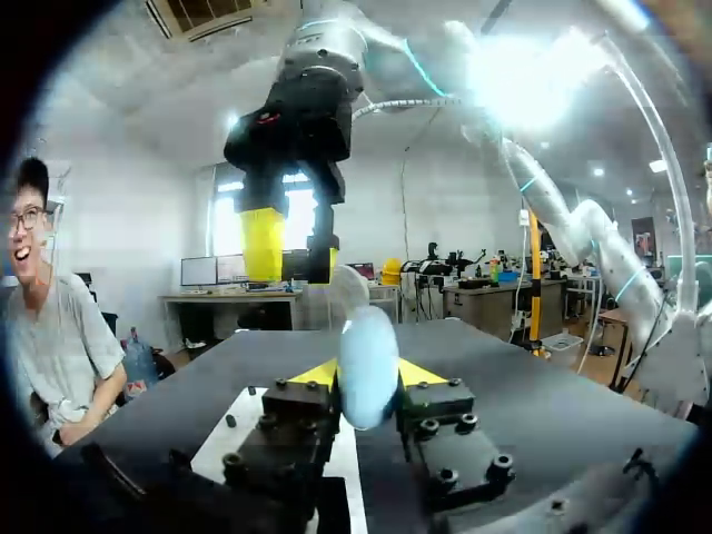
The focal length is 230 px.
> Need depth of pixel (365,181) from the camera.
279.8cm
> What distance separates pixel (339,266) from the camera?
130.7cm
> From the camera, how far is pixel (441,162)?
278.7cm
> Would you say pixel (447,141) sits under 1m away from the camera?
no
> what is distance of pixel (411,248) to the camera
281.1cm
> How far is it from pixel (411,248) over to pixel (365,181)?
101.5cm
